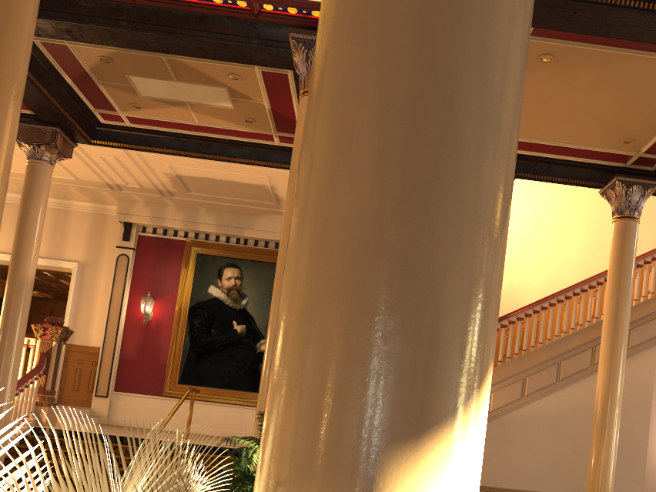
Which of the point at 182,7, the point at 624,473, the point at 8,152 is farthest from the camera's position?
the point at 624,473

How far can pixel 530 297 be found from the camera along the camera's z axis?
14.9 meters

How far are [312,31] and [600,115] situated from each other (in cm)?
366

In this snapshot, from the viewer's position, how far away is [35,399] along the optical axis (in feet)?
35.4

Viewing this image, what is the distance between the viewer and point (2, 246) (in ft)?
51.4

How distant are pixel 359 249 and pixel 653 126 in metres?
8.68

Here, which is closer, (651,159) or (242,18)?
(242,18)

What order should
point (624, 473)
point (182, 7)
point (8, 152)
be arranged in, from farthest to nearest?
point (624, 473), point (182, 7), point (8, 152)

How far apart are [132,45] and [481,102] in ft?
25.0

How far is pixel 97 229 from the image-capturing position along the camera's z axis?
15.7 m

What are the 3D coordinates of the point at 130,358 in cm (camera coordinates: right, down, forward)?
(-422, 243, 1468)

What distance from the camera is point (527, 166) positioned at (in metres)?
9.85

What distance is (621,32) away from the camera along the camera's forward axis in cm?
635

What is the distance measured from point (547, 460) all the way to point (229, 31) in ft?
25.8

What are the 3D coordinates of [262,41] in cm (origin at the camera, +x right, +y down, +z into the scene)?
(-69, -208, 760)

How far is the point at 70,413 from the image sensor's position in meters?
13.4

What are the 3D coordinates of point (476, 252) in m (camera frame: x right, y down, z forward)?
(0.21, 0.01, 0.96)

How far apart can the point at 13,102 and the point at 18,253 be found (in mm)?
9787

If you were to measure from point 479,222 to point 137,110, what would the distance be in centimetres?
1003

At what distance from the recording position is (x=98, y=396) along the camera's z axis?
14.4m

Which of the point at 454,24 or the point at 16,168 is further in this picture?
the point at 16,168

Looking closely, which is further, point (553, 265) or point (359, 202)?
point (553, 265)

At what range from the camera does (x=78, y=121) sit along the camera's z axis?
415 inches
